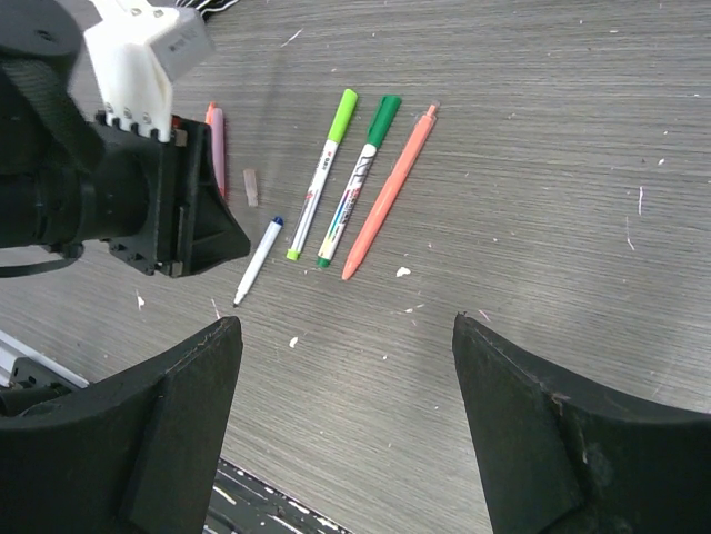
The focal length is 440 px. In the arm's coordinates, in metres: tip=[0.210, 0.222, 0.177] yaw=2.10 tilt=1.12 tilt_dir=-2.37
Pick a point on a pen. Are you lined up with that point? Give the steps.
Pen: at (416, 141)
Spot straight below the gripper: (456, 338)
Gap right in the picture ~ -0.019 m
Gap up in the picture ~ 0.141 m
Picture right, in the arm's axes = (cos(yaw), sin(yaw)) = (cos(2.10), sin(2.10)) = (-0.505, 0.863)
Picture up, in the arm's axes = (-sin(yaw), cos(yaw)) = (-0.863, -0.505)
Move = gap right * picture right + gap up * picture up = -0.019 * (-0.505, 0.863) + 0.141 * (-0.863, -0.505) = (-0.112, -0.088) m
Target = tip + move = (0.210, 0.222) + (-0.112, -0.088) = (0.098, 0.134) m
Distance to move = sqrt((-0.112)**2 + (-0.088)**2) = 0.142 m
Lined up (within 0.02 m)? 0.142 >= 0.02, so no
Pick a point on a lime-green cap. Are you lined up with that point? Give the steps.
Lime-green cap: at (349, 99)
Spot straight below the gripper: (456, 338)
Gap right in the picture ~ -0.069 m
Gap up in the picture ~ 0.185 m
Picture right, in the arm's axes = (cos(yaw), sin(yaw)) = (cos(2.10), sin(2.10)) = (-0.505, 0.863)
Picture up, in the arm's axes = (-sin(yaw), cos(yaw)) = (-0.863, -0.505)
Move = gap right * picture right + gap up * picture up = -0.069 * (-0.505, 0.863) + 0.185 * (-0.863, -0.505) = (-0.125, -0.153) m
Target = tip + move = (0.210, 0.222) + (-0.125, -0.153) = (0.085, 0.069) m
Distance to move = sqrt((-0.125)**2 + (-0.153)**2) = 0.198 m
Lined up (within 0.02 m)? 0.198 >= 0.02, so no
